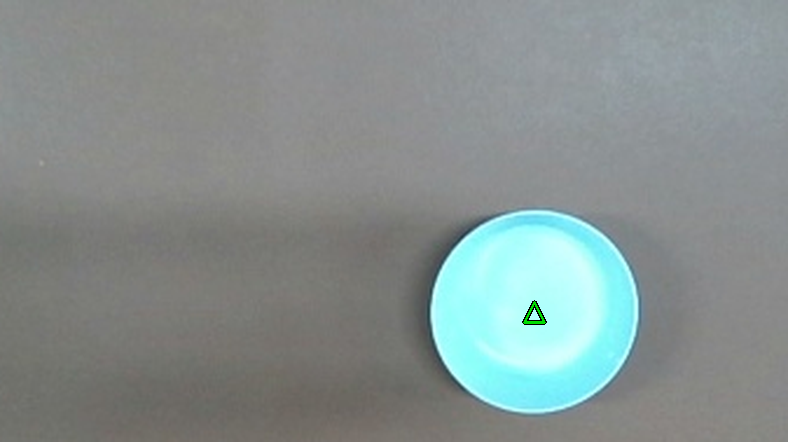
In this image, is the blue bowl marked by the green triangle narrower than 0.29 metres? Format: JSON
{"value": true}
